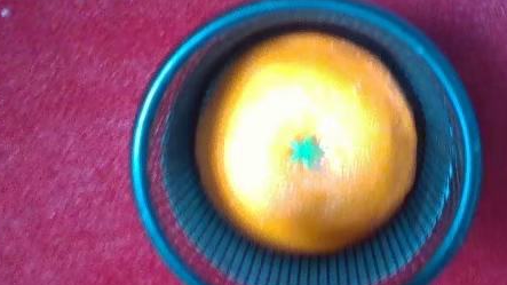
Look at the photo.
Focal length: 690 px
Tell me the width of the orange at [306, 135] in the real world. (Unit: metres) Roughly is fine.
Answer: 0.07
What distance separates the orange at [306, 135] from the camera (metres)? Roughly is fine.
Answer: 0.21
